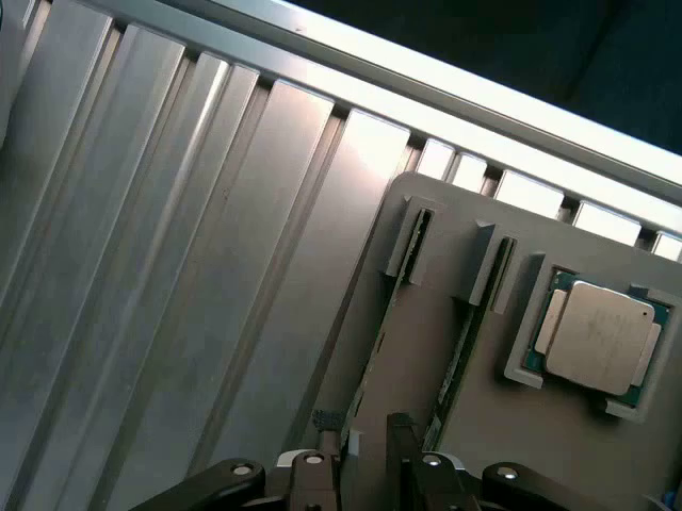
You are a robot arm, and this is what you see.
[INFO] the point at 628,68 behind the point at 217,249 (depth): 84.3 cm
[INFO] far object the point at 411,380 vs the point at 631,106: The point at 631,106
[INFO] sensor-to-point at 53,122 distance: 20.7 cm
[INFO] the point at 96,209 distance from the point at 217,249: 6.5 cm
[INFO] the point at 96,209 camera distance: 20.7 cm
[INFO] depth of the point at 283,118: 20.4 cm
